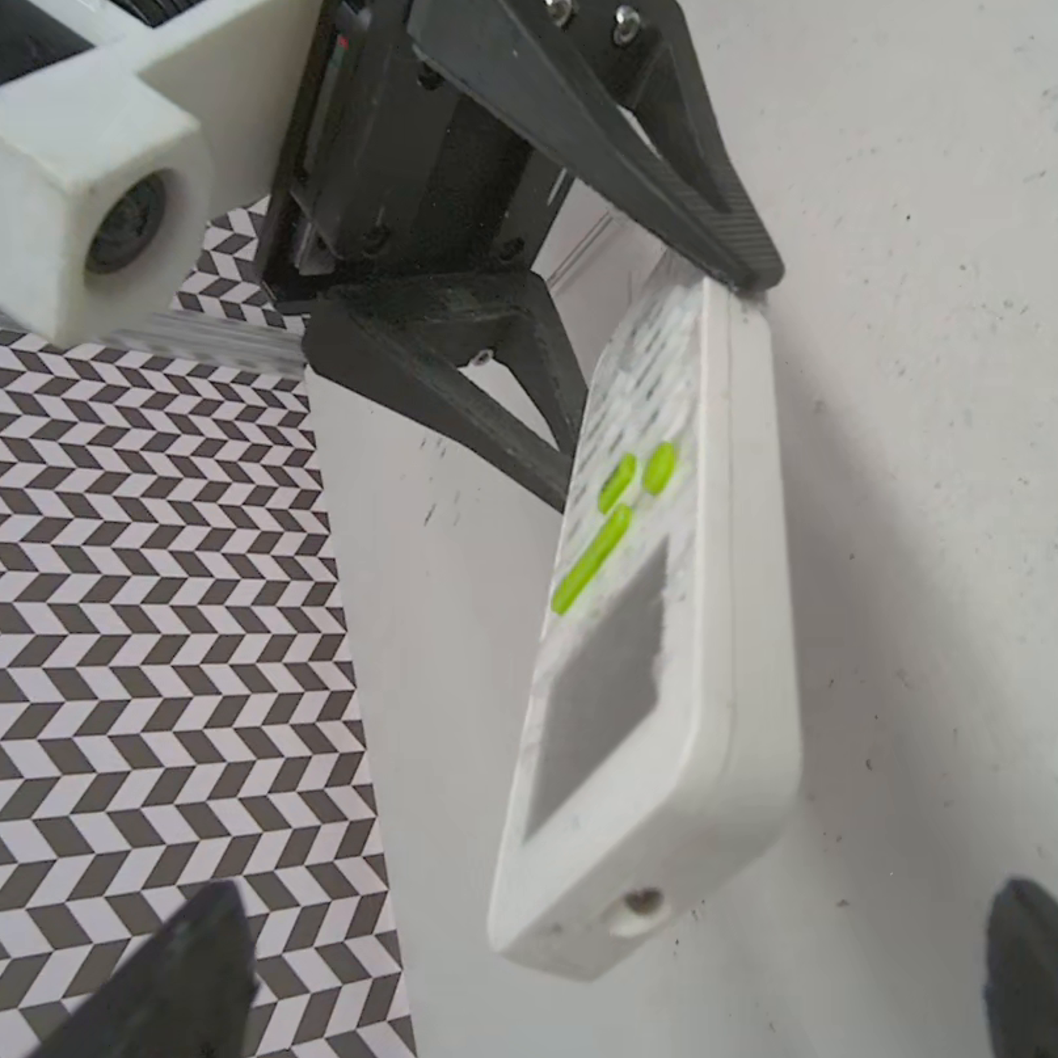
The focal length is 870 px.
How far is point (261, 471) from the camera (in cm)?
79.6
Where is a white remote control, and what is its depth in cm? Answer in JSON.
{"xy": [653, 788], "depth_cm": 10.3}
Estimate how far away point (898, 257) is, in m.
0.32
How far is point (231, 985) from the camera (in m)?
0.09
